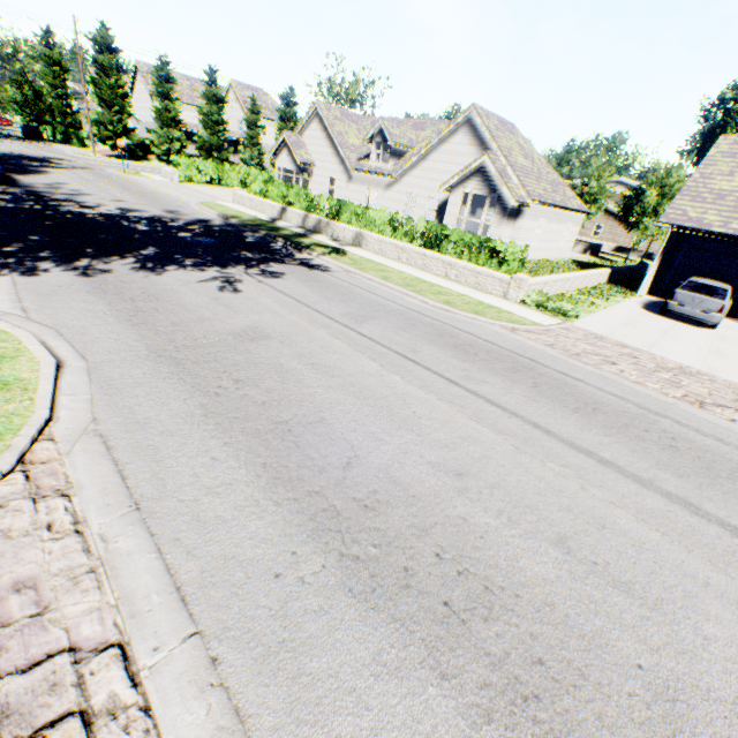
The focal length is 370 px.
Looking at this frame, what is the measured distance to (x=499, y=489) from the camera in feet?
14.6

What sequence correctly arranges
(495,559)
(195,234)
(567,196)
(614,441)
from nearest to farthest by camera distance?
(495,559)
(614,441)
(195,234)
(567,196)

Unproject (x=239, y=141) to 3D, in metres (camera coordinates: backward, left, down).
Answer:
(-59.81, 21.03, -36.92)

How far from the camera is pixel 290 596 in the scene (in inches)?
115

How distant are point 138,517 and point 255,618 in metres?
1.46

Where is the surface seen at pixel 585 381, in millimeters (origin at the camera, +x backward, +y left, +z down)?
(-7824, -4585, 257)

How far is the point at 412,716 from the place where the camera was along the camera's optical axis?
240 cm

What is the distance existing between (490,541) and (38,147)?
190 ft

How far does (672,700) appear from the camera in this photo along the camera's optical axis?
2.75m

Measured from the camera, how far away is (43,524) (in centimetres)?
312

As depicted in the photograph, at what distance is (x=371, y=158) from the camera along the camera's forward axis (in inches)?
1123

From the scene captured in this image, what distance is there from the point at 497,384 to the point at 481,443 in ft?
6.82

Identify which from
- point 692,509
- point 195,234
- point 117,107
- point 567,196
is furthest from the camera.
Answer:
point 117,107

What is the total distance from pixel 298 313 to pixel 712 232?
1866 centimetres

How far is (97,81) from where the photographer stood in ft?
125

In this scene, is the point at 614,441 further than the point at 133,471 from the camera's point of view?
Yes

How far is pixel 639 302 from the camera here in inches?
675

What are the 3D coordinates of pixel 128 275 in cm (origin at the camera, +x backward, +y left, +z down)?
(-894, 582, -228)

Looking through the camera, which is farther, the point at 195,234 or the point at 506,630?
the point at 195,234

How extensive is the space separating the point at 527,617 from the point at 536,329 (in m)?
8.79

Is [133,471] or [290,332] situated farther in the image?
[290,332]

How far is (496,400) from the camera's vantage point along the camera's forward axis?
6.40m

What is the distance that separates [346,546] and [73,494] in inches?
102
